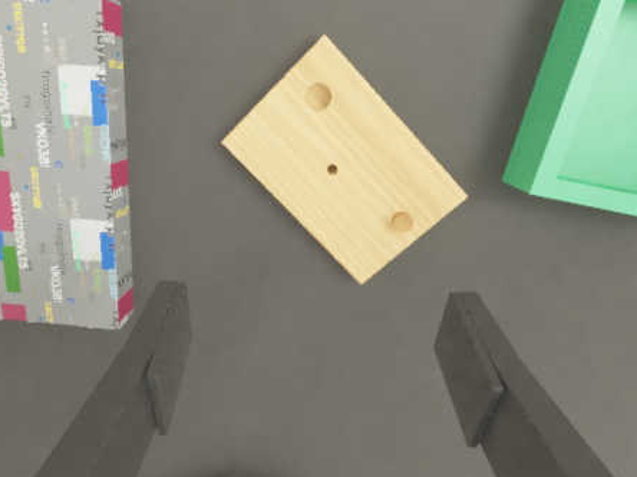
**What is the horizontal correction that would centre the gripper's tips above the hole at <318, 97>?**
around 0.058 m

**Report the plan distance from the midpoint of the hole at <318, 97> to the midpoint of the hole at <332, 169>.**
around 0.035 m

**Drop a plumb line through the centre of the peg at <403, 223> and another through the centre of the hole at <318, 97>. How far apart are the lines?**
around 0.073 m

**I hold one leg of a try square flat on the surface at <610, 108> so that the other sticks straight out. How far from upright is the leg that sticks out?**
around 0 degrees

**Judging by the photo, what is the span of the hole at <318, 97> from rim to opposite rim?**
around 0.013 m

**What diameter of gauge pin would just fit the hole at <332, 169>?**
around 0.005 m

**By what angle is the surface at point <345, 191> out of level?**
around 0 degrees

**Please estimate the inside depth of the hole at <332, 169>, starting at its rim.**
around 0.010 m

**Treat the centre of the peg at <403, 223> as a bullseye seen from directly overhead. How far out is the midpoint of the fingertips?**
around 0.042 m

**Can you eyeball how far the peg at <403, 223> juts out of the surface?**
around 0.007 m

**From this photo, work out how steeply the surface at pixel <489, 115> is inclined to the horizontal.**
around 0 degrees

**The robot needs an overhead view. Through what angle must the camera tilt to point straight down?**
around 17 degrees

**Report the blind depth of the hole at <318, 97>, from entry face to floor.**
around 0.006 m

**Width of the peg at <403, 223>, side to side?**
around 0.009 m

